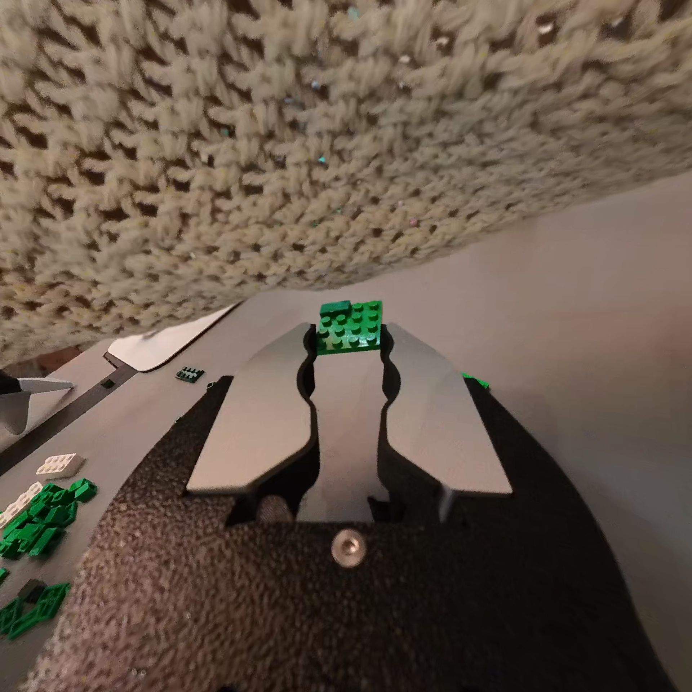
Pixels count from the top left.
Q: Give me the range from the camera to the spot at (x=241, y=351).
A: 309 millimeters.
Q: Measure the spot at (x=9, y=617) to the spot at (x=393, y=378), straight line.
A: 267 millimeters.
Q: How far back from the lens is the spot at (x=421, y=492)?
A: 67 millimeters.
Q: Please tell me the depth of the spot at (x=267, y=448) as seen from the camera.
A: 71 millimeters.
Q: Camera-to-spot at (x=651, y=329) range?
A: 178 millimeters.
